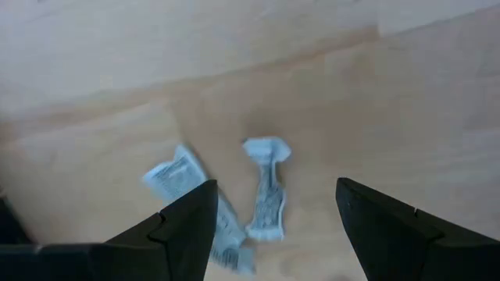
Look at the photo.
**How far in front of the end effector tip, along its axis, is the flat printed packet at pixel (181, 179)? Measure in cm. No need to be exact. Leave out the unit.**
2

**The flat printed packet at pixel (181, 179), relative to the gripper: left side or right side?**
left

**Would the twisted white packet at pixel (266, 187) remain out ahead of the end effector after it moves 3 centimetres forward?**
No.

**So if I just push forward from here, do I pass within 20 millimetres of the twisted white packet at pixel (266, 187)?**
Yes.

